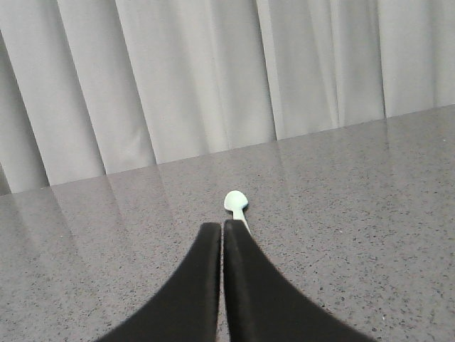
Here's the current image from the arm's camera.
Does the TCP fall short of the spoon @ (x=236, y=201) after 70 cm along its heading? No.
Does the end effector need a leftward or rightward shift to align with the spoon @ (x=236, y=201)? Right.
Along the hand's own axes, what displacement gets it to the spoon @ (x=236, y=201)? Right 3.0 cm, then down 16.2 cm, then forward 32.3 cm.
